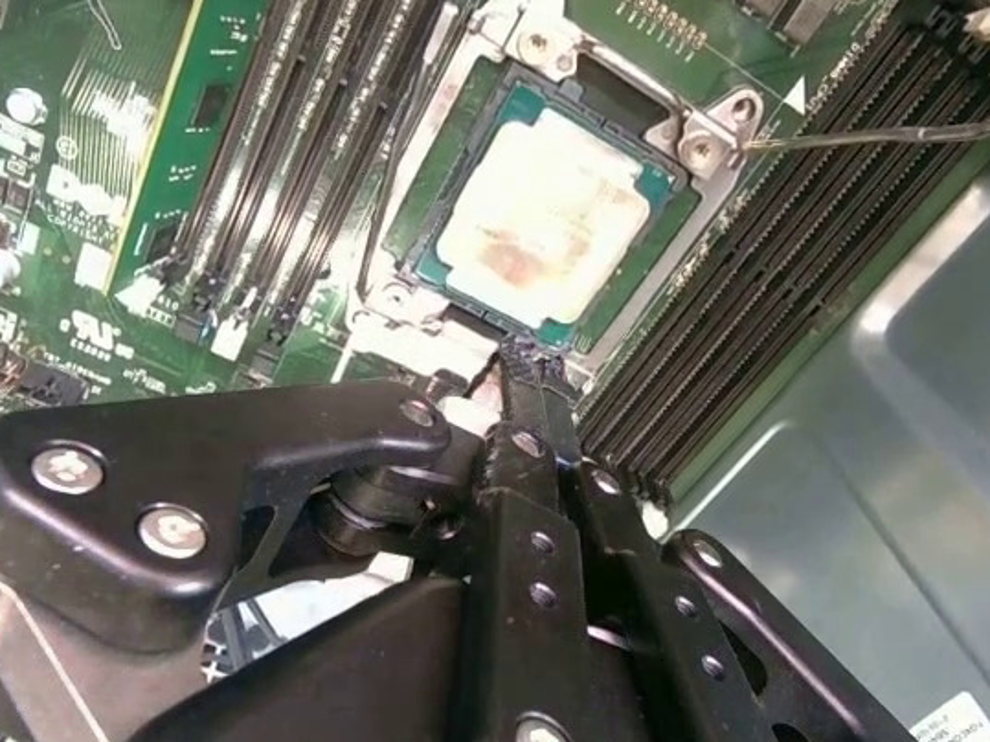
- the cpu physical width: 43 mm
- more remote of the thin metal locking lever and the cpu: The cpu
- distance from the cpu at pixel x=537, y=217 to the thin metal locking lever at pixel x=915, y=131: 81 mm
